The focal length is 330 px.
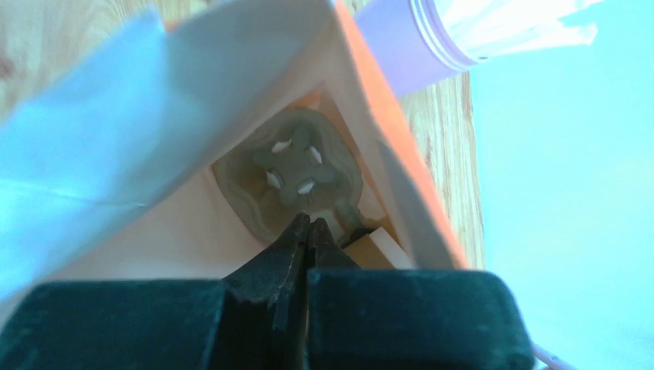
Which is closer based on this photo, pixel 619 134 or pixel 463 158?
pixel 619 134

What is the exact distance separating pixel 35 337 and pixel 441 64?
314 millimetres

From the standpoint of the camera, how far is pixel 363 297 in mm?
33

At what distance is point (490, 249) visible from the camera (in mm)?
540

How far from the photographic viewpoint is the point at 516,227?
0.511 meters

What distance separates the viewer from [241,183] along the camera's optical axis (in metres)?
0.276

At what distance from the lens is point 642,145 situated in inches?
15.77

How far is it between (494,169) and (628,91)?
19.0cm

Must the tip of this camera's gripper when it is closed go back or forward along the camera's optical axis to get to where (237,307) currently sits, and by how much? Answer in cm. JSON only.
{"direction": "back", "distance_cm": 10.7}

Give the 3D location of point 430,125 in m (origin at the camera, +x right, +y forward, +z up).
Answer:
(0.161, 0.497, 0.087)

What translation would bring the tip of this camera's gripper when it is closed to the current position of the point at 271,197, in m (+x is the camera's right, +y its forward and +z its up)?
(-0.037, 0.126, 0.006)

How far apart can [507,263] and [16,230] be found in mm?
584

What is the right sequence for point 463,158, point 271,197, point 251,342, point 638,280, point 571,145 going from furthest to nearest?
1. point 463,158
2. point 571,145
3. point 638,280
4. point 271,197
5. point 251,342

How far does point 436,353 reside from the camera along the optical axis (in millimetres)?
30

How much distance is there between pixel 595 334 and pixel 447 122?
0.347m

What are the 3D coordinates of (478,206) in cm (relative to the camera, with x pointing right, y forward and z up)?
(25.8, 54.8, -3.8)

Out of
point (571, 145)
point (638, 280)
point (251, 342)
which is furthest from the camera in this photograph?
point (571, 145)

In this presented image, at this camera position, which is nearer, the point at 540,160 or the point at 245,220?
the point at 245,220

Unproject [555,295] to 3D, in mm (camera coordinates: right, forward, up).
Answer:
(329, 464, -160)

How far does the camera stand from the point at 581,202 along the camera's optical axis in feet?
1.462

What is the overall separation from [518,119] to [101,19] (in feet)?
1.796

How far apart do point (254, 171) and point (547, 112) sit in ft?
1.480

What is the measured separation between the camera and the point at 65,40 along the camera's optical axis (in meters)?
0.241

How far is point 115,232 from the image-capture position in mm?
243

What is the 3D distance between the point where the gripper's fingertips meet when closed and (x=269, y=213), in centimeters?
13.2

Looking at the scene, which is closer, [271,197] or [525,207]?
[271,197]

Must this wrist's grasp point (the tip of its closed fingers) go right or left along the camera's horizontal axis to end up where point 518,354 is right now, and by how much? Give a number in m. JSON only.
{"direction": "right", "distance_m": 0.024}
